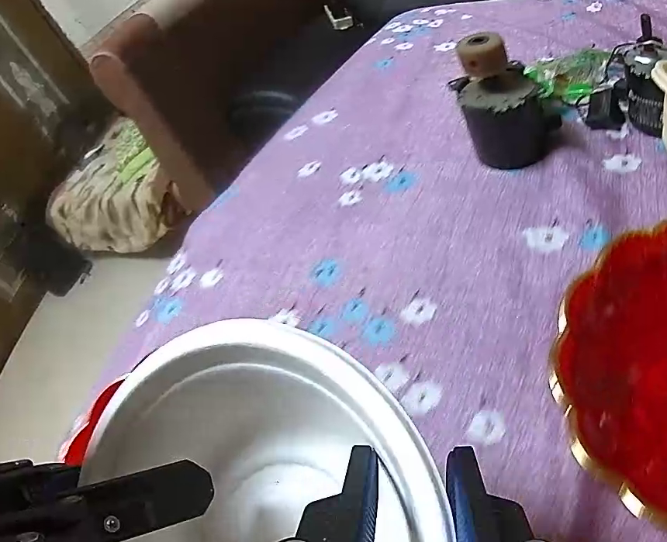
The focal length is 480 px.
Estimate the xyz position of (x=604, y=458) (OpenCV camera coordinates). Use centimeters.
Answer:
(10.9, 7.5, 16.0)

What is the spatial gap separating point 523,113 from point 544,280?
0.12m

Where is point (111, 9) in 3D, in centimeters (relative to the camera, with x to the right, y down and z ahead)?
(-138.9, -160.7, 235.7)

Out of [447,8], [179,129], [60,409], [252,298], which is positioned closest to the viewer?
[252,298]

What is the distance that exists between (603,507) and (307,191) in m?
0.33

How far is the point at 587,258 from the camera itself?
0.780ft

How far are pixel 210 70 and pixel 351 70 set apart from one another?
923 mm

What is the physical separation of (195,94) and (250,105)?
0.17 m

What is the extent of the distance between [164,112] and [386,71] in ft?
3.06

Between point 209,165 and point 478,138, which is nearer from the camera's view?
point 478,138

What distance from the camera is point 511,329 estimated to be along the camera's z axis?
0.24m

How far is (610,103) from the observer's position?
0.30 meters

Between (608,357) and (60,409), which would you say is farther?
(60,409)

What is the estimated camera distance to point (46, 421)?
6.140 ft

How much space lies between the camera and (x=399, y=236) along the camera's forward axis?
12.83 inches

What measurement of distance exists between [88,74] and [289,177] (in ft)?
10.41

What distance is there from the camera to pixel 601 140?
0.988 ft

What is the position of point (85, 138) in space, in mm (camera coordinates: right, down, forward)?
(-1713, -944, 2879)

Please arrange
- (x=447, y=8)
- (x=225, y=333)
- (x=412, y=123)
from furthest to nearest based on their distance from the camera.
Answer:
(x=447, y=8) > (x=412, y=123) > (x=225, y=333)

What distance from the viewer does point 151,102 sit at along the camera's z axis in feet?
3.90

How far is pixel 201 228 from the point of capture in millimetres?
442

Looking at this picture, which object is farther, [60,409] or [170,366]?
[60,409]

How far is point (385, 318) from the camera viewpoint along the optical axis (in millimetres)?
288
